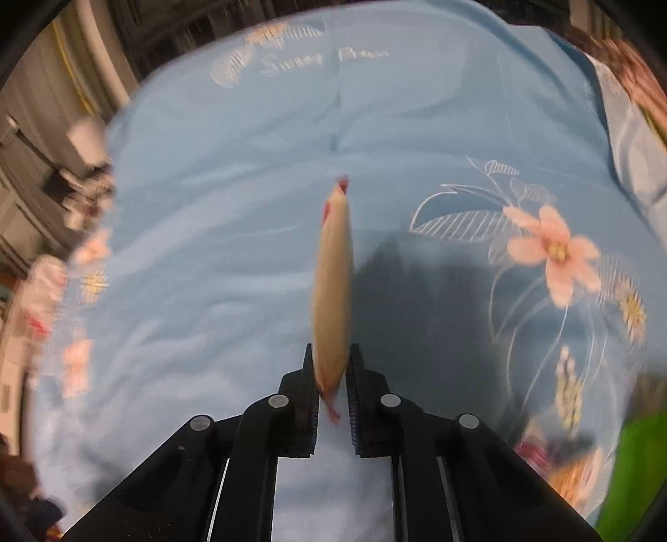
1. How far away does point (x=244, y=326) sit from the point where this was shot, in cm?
Roughly 18.4 cm.
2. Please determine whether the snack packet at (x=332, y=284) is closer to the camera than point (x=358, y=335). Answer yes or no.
Yes.
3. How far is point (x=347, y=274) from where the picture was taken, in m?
Roughly 0.103 m.
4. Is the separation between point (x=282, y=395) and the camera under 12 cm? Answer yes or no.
Yes.
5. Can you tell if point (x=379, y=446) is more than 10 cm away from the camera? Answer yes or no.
No.
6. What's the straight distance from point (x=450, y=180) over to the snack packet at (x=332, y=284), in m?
Roughly 0.210 m.
